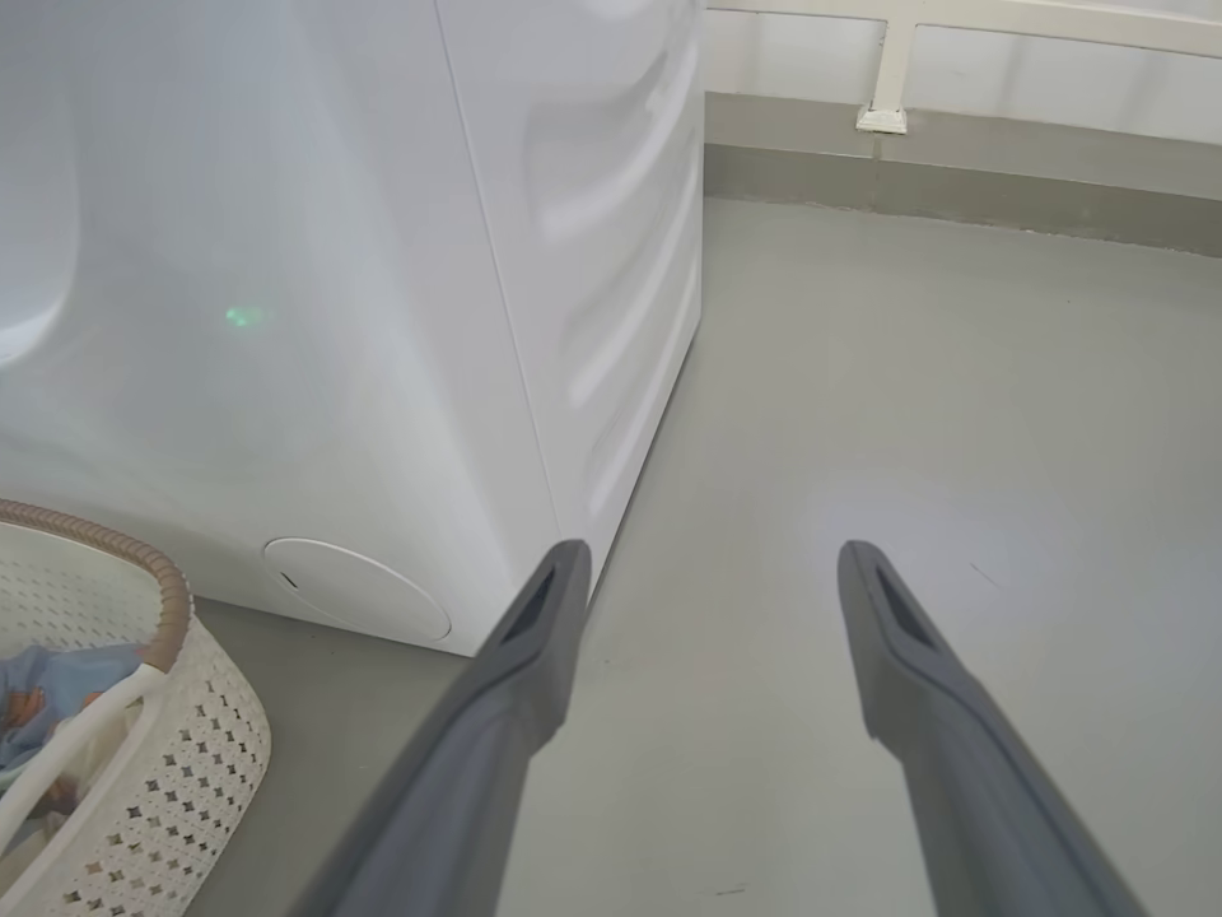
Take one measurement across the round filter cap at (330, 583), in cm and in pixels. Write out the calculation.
Physical size ≈ 10.7 cm
Endpoints: (265, 565), (450, 618)
Size in pixels = √((450 - 265)² + (618 - 565)²) = 192 px
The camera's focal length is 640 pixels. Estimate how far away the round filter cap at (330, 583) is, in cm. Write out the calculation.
Distance = focal length · physical size / size in pixels = 640 · 10.7 / 192 = 35.7 cm
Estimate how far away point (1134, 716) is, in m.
0.38
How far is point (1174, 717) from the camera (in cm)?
37.9
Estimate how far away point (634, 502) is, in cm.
49.8
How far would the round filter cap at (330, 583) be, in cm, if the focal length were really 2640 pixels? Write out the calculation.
Distance = focal length · physical size / size in pixels = 2640 · 10.7 / 192 = 147.1 cm
